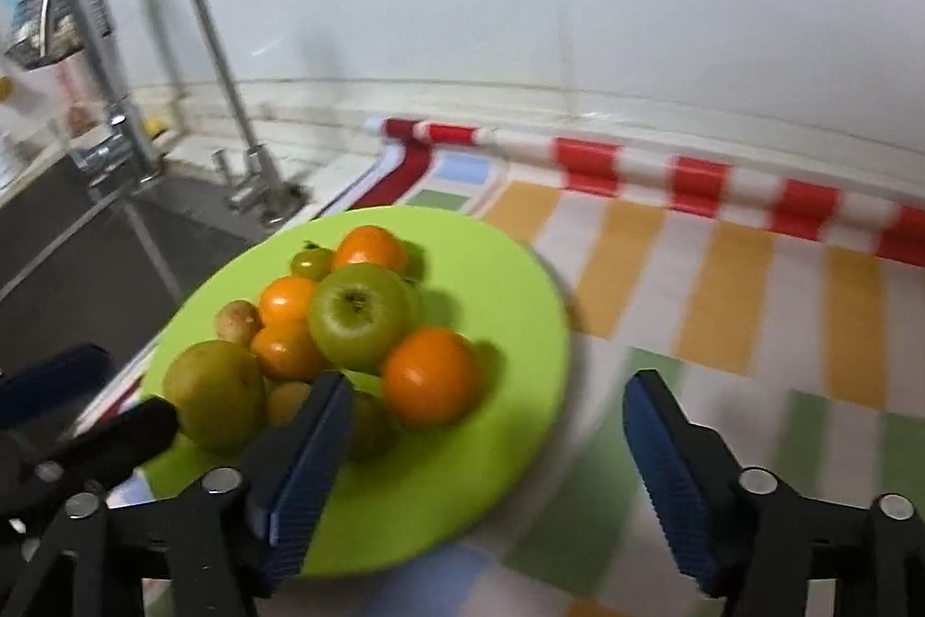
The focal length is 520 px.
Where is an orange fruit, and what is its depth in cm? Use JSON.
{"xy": [432, 371], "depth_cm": 19.0}
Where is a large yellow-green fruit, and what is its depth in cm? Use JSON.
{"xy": [213, 382], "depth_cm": 18.9}
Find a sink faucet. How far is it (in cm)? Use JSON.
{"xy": [260, 189], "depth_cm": 37.3}
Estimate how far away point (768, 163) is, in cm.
26.0
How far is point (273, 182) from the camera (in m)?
0.38
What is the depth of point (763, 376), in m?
0.20
